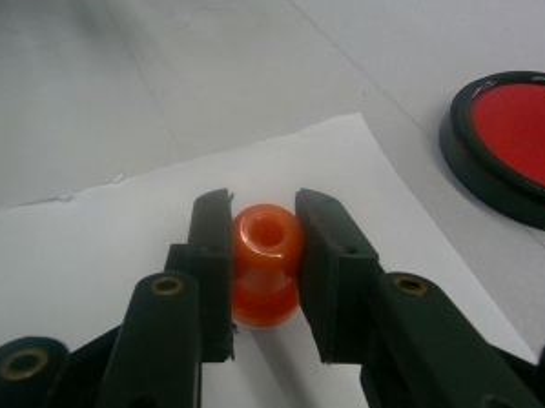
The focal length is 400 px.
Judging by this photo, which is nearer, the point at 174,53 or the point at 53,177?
the point at 53,177

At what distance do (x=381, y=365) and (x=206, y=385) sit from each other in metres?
0.052

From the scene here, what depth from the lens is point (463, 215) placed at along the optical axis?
14.2cm

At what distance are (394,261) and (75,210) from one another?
10.6 cm

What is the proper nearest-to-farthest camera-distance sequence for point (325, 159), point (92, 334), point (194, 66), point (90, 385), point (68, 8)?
point (90, 385)
point (92, 334)
point (325, 159)
point (194, 66)
point (68, 8)

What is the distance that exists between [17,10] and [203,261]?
0.685ft

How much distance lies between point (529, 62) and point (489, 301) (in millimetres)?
129

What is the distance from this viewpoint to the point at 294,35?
0.197 meters

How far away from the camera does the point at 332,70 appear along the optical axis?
183 mm

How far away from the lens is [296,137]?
155 millimetres

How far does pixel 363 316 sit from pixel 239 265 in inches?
1.15

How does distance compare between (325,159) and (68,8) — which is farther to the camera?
(68,8)

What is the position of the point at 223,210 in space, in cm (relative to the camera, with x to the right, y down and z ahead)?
(-1.1, 0.1, 8.9)

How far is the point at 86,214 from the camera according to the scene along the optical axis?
0.420 feet

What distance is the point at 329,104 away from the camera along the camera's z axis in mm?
169

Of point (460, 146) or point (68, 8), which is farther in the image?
point (68, 8)

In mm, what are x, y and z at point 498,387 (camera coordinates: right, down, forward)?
(27, 22, 51)

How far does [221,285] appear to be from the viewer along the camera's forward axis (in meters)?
0.073

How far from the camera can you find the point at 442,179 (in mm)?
150

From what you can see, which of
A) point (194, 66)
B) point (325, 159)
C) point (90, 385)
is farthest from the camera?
point (194, 66)

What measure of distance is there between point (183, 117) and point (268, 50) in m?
0.059

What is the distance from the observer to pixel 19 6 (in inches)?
7.80

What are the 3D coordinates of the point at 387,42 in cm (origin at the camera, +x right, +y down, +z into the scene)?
(5.5, -7.8, 19.8)
